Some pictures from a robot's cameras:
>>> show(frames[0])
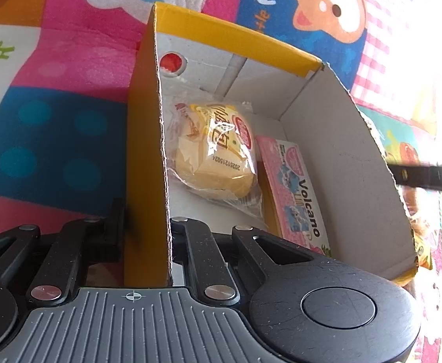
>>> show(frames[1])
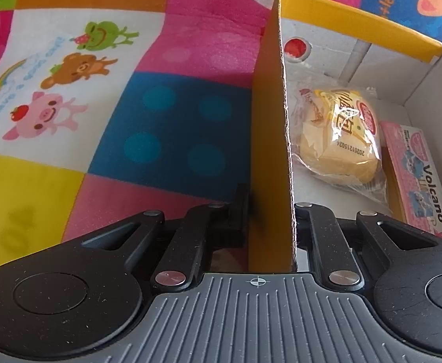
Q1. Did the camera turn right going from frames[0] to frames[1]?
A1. No.

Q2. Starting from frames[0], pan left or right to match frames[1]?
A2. Left.

